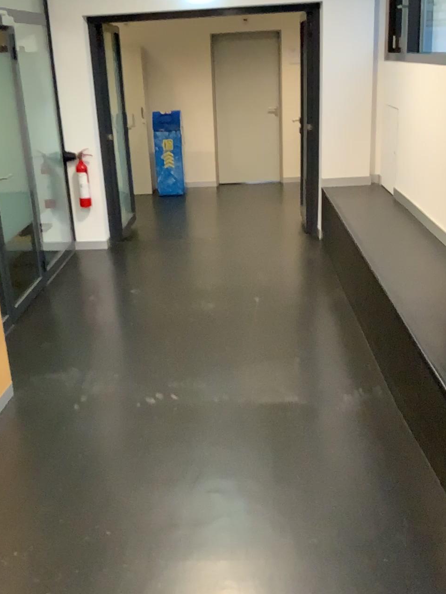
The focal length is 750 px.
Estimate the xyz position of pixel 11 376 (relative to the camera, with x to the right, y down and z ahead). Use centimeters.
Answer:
(-122, 46, 428)

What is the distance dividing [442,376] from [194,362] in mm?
1838

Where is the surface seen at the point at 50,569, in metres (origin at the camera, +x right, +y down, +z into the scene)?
(-0.58, 0.91, 2.45)

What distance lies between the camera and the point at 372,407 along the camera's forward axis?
3.74m

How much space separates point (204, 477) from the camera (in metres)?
3.06

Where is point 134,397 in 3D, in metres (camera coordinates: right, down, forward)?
(-0.47, 0.53, 3.94)

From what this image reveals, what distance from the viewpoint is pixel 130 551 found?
2.55m

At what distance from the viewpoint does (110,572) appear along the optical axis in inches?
95.4

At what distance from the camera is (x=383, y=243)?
4899 mm

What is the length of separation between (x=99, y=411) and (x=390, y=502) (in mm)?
1598

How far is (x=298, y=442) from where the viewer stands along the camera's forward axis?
3.37 meters

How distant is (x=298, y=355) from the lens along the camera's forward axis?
4467 mm

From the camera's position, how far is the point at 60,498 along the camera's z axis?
9.60 ft

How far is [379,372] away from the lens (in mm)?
4139
